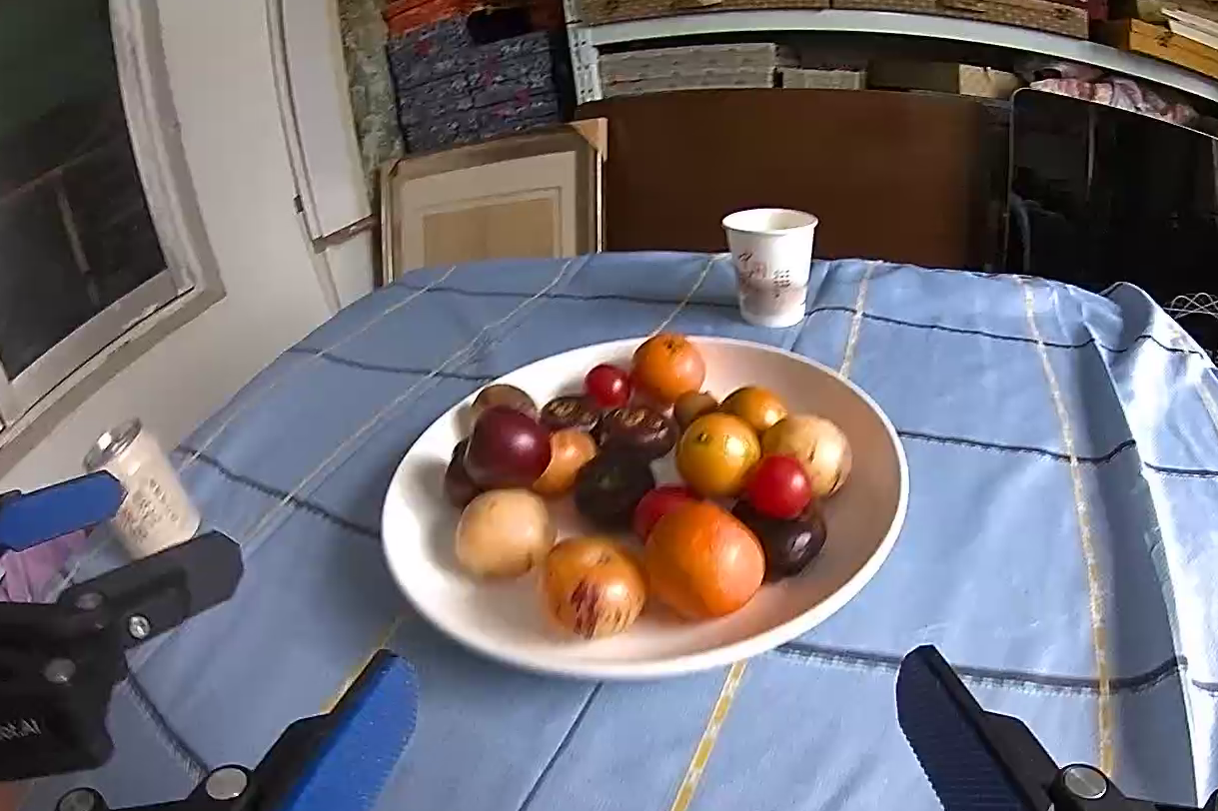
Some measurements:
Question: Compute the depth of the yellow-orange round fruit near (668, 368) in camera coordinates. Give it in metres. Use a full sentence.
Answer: From the viewpoint of this photo, the yellow-orange round fruit near (668, 368) is 0.359 m away.

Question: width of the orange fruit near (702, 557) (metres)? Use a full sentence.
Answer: For the orange fruit near (702, 557), the width is 0.045 m.

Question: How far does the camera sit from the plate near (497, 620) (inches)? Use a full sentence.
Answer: The distance between the lens and the plate near (497, 620) is 10.0 in.

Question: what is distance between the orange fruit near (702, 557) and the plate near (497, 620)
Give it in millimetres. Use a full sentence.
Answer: The actual distance between the orange fruit near (702, 557) and the plate near (497, 620) is close to 95 mm.

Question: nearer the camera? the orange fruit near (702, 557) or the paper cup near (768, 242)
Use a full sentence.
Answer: Measured from the camera, the closer of the orange fruit near (702, 557) and the paper cup near (768, 242) is the orange fruit.

